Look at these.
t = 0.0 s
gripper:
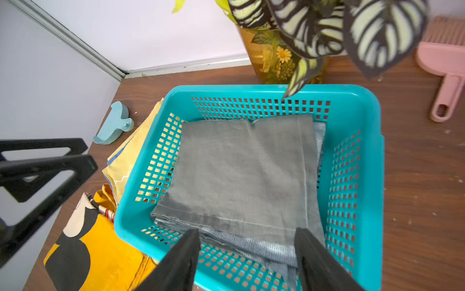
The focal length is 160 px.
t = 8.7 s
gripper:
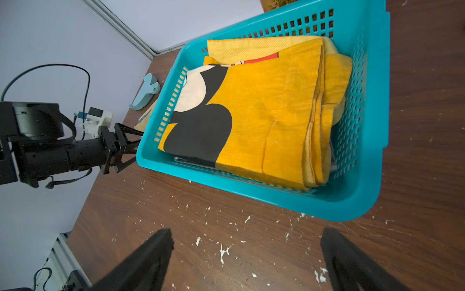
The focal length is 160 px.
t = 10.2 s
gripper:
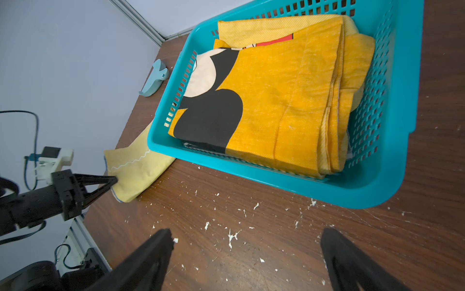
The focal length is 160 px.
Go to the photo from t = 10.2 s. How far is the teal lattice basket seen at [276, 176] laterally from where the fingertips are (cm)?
It comes to 4.0 centimetres to the right.
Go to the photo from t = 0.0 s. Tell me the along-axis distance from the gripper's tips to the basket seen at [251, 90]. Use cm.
19.6 centimetres forward.
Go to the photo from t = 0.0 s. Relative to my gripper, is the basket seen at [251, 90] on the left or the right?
right
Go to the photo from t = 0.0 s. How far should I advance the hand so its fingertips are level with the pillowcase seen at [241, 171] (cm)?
16.0 centimetres in the pointing direction.
